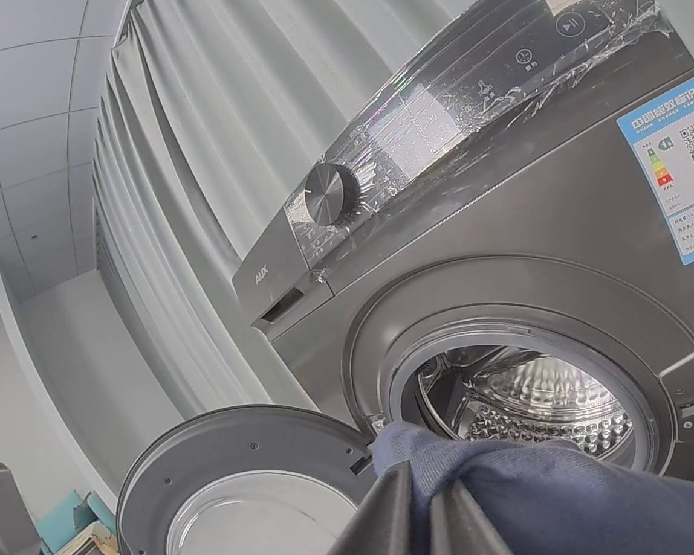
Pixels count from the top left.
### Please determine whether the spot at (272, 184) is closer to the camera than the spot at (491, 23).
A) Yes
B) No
B

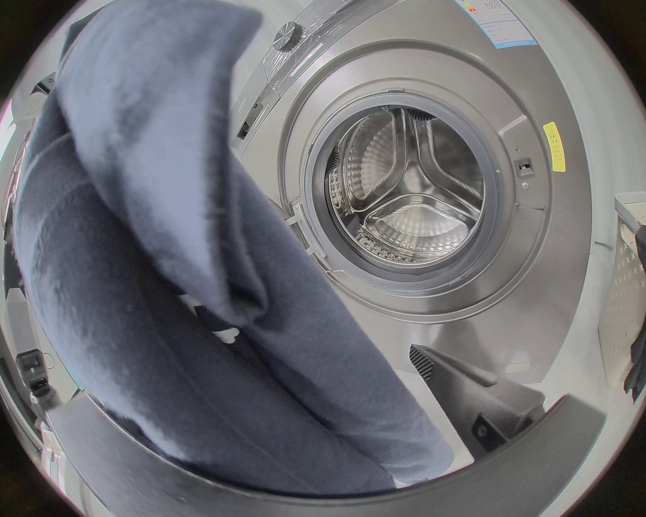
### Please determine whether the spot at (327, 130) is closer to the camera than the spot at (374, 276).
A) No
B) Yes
B

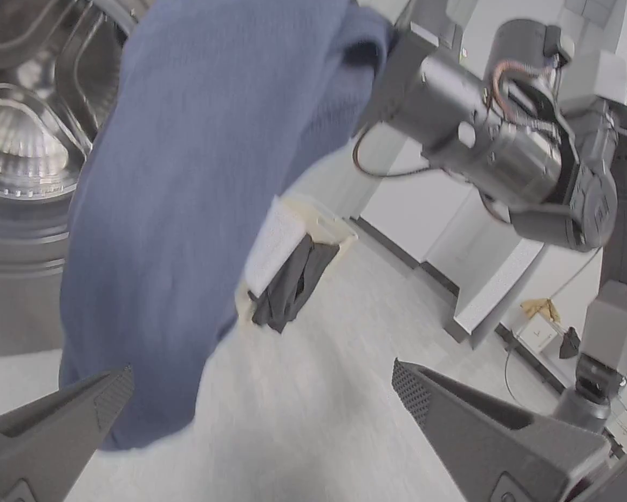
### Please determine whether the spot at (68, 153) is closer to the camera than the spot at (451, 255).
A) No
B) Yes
B

